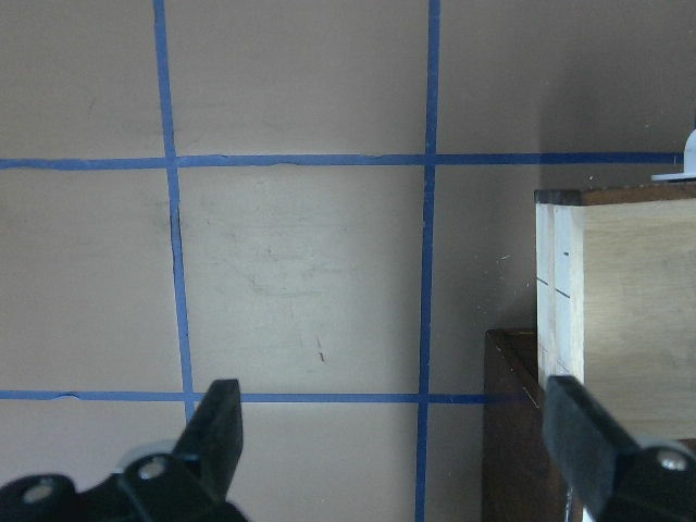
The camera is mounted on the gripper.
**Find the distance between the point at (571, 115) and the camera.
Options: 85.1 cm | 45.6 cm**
45.6 cm

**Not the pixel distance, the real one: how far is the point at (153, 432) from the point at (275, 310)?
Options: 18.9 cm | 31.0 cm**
18.9 cm

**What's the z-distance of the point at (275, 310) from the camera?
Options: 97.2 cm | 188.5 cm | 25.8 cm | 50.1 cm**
50.1 cm

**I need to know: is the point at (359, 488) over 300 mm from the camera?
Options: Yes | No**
Yes

